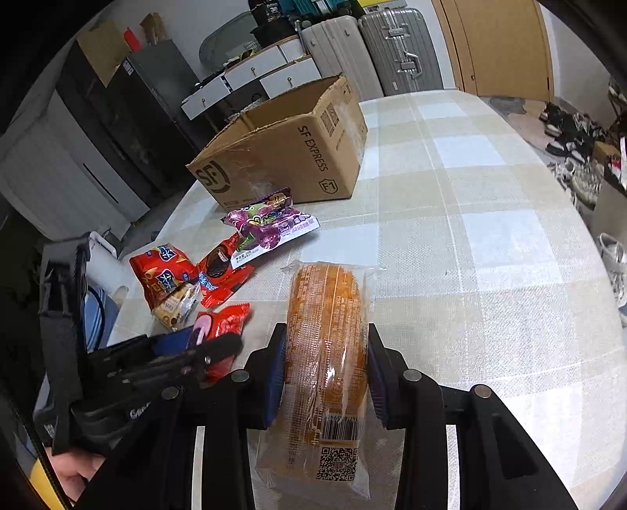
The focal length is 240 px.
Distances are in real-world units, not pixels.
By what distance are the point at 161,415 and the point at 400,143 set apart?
355 mm

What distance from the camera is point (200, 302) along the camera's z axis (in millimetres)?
247

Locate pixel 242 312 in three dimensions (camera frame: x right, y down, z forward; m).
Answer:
(-0.072, 0.034, 0.200)

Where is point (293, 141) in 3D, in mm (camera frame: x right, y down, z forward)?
(-31, -128, 210)

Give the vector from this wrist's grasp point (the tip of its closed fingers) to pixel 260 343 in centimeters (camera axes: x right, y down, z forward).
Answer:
(-5.5, 2.2, 5.9)

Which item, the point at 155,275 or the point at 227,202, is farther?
the point at 227,202

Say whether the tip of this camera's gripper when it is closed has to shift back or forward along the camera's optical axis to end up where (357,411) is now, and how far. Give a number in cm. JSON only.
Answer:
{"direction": "back", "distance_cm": 4.0}

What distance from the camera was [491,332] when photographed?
0.129 metres

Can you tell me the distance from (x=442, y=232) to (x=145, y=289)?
12.69 inches

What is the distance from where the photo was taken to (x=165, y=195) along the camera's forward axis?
7.391ft

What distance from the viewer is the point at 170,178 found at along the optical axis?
201.0 cm

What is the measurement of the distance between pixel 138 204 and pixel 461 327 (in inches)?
140.96

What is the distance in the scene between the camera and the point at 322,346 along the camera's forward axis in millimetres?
103

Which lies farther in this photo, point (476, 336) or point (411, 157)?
point (411, 157)

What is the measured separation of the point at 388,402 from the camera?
0.218 ft

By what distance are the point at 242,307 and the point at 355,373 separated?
137 mm

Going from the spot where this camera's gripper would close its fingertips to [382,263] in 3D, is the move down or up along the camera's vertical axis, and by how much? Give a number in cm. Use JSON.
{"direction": "up", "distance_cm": 4.4}

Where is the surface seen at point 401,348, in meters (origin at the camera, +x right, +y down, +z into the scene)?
(0.051, 0.050, 0.149)

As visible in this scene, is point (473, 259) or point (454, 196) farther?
point (454, 196)

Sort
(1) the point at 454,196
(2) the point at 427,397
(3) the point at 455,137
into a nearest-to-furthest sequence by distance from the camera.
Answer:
(2) the point at 427,397 → (1) the point at 454,196 → (3) the point at 455,137

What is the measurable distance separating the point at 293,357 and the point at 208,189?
0.301 m

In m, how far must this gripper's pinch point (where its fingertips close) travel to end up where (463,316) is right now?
0.094

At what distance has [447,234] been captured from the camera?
0.183m

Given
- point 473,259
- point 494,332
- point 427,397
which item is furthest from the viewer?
point 473,259

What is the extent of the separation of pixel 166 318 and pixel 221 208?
0.205 m

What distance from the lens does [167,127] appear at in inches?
56.33

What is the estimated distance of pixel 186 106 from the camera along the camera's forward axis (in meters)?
1.273
